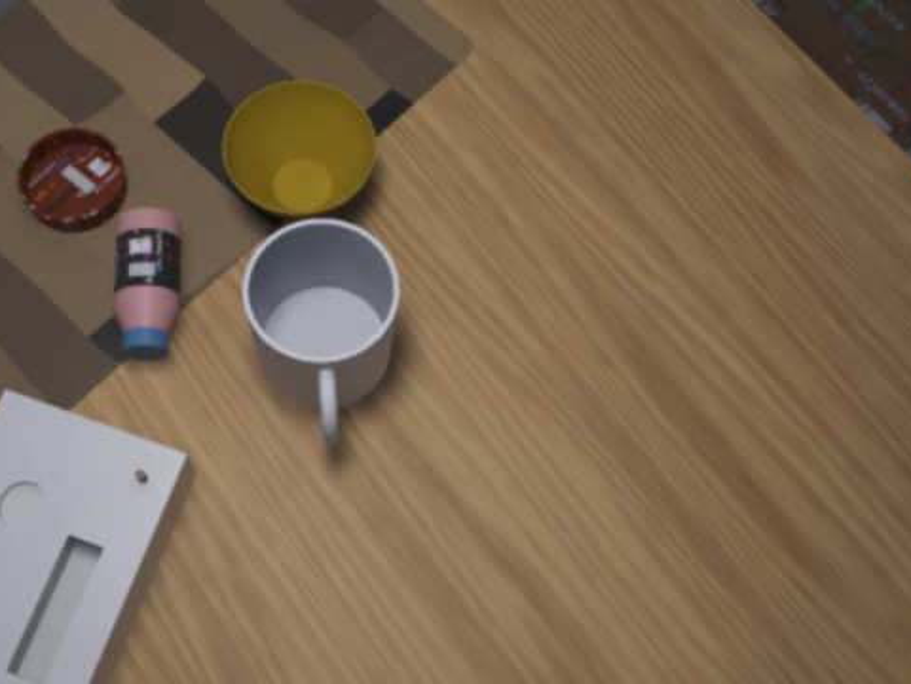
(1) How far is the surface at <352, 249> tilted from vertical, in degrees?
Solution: 1
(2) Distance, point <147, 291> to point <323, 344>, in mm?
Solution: 124
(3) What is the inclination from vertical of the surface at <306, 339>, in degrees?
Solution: 90
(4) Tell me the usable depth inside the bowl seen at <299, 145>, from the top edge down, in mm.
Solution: 54
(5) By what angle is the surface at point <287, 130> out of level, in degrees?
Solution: 57
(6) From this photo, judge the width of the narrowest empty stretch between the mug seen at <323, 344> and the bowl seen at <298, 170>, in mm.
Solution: 26
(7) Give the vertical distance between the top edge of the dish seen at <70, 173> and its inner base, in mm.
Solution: 18
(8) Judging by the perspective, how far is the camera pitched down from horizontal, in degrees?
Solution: 68
